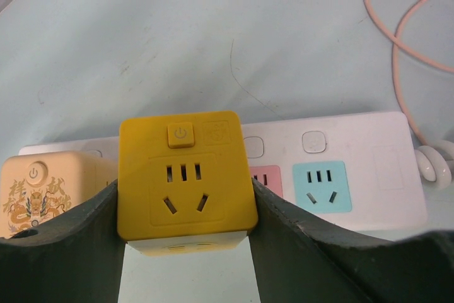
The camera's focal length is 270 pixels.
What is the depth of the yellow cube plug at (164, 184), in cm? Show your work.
True size ≈ 5.7 cm
Edges: (117, 188), (249, 177)
Size in the image = √((249 − 117)² + (188 − 177)²) = 132 px
Distance from the camera = focal length × true size ÷ size in the image = 270 × 5.7 ÷ 132 = 11.7 cm
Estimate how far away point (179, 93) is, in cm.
24.6
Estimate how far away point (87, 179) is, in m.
0.156
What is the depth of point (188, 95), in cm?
24.4
